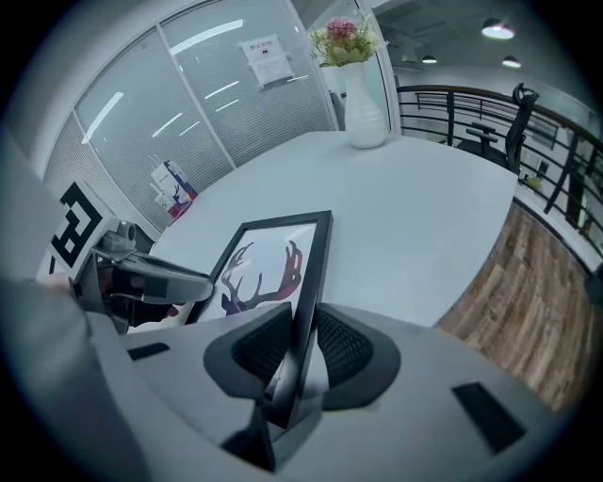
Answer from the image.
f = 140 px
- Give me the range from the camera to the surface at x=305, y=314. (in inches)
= 4.3
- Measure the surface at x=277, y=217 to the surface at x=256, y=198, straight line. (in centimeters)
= 16.8
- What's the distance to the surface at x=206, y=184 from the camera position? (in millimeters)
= 1170
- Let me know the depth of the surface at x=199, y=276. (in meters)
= 0.136
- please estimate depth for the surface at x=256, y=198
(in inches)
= 12.8
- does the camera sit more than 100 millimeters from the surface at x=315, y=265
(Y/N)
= Y.
